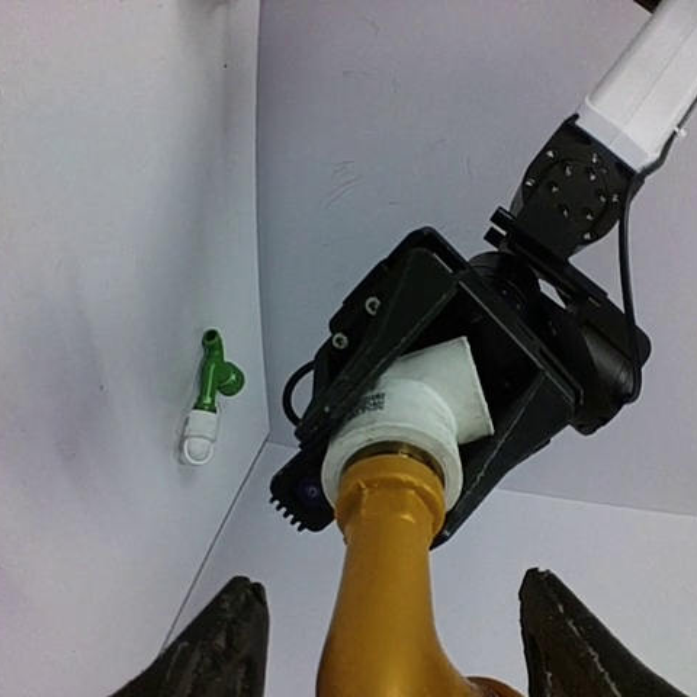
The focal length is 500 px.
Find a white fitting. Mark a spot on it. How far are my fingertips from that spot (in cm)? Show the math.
Where the fingertips would meet: pixel (401, 599), depth: about 9.4 cm
White fitting: pixel (427, 405), depth: about 13.2 cm
Forward = object depth - fingertip depth = 13.2 - 9.4 = 3.8 cm
Right of the fingertips: about 0.8 cm
Down from the fingertips: about -3.6 cm
Distance = sqrt(forward^2 + right^2 + down^2) = sqrt(3.8^2 + 0.8^2 + (-3.6)^2) = 5.3 cm
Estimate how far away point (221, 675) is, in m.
0.062
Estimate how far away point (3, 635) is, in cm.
25.1
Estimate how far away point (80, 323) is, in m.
0.331
